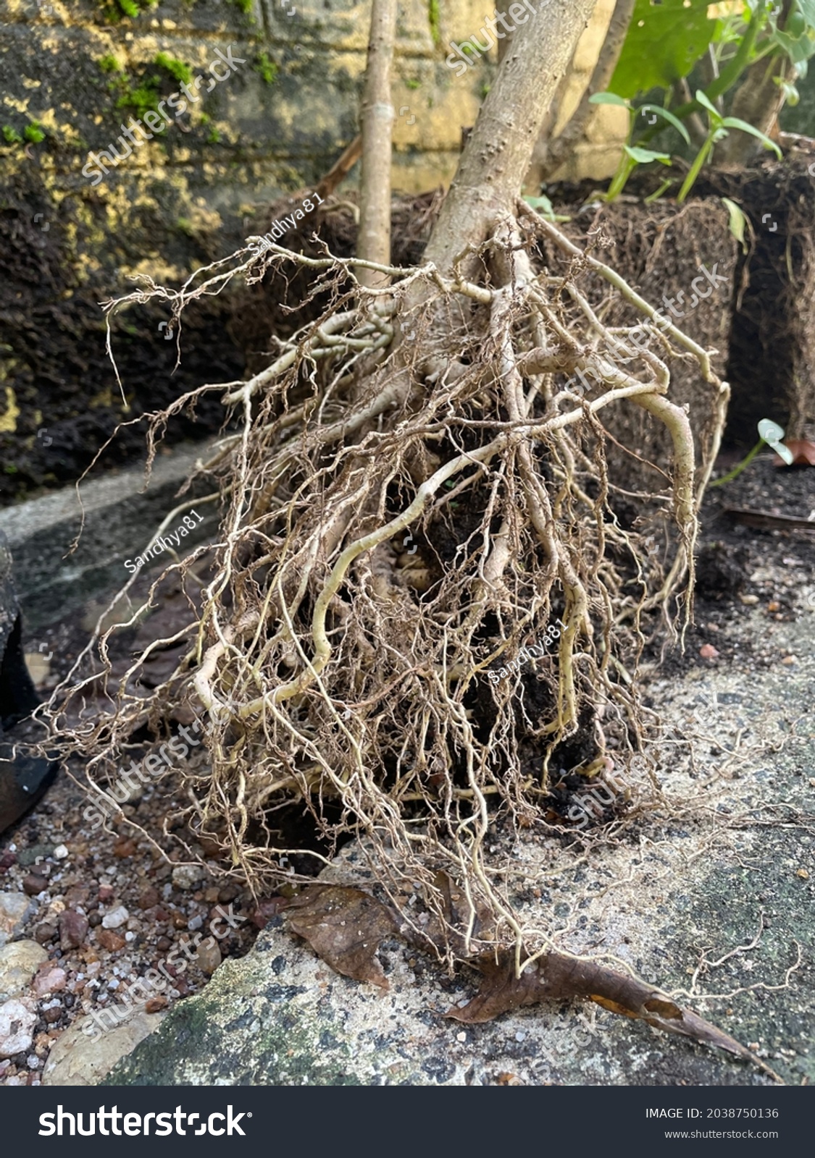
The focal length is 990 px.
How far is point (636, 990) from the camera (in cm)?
33.2
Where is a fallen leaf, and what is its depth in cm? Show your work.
Location: (590, 989)
Edge pixels: (474, 964), (776, 1075)
Span in pixels = √((776 − 474)² + (1075 − 964)²) = 322 px
Physical span ≈ 11.0 cm
Distance = focal length × physical span ÷ span in pixels = 990 × 11.0 ÷ 322 = 33.8 cm
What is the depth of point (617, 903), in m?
0.373
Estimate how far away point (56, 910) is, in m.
0.448
